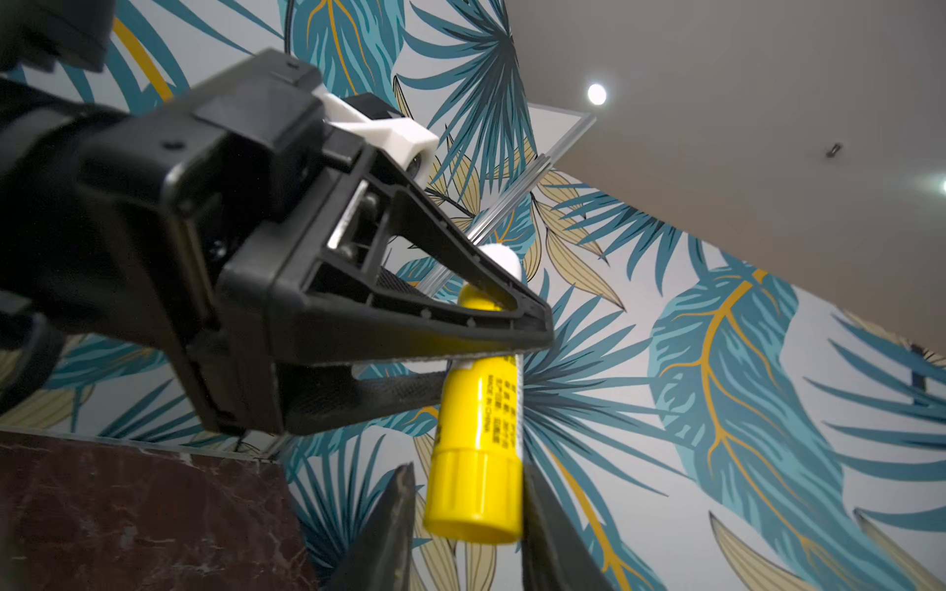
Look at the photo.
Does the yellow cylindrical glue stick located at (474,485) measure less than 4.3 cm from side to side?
yep
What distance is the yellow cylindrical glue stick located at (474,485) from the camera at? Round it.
The camera is separated from the yellow cylindrical glue stick located at (474,485) by 8 cm.
